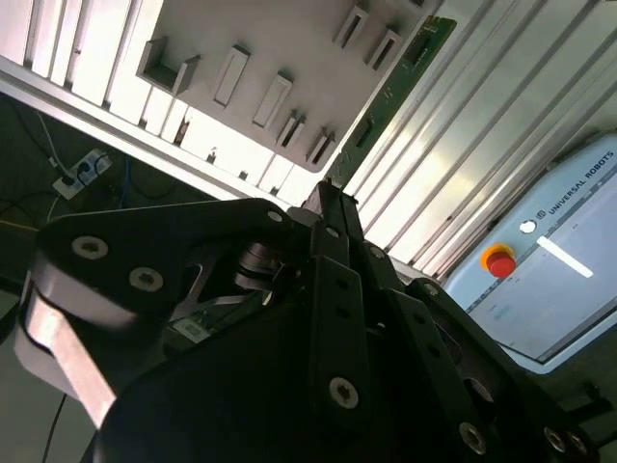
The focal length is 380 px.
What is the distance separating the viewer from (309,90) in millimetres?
378

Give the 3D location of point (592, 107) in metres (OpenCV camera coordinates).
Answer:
(0.292, -0.124, 0.386)

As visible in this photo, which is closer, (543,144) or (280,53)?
(280,53)

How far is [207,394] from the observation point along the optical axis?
0.203ft

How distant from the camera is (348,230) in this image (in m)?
0.139

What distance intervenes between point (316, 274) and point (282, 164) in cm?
34.6

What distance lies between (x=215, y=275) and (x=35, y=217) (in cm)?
167.4

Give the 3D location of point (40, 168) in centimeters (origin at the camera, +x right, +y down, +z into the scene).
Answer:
(-93.6, -21.2, 132.9)

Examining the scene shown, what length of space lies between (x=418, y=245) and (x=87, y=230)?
1.454ft

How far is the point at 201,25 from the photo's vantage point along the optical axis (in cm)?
34.9

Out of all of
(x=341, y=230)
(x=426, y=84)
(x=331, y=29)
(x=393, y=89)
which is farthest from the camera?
(x=426, y=84)

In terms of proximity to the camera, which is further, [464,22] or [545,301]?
[545,301]

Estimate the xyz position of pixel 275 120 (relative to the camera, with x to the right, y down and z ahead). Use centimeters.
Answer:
(-3.3, -11.1, 39.2)

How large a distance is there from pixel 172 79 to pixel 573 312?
54.9 cm

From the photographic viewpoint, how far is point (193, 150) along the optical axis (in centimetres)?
42.2

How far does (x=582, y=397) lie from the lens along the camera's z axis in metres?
1.949

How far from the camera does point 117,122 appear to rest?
407mm

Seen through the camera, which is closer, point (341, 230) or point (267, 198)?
point (341, 230)

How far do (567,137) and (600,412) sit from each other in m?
2.092

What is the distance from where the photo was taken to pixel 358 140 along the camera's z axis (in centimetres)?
18.0

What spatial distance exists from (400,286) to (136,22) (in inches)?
14.63

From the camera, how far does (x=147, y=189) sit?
1363 mm

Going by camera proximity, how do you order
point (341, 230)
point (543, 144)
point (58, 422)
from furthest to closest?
point (58, 422) > point (543, 144) > point (341, 230)
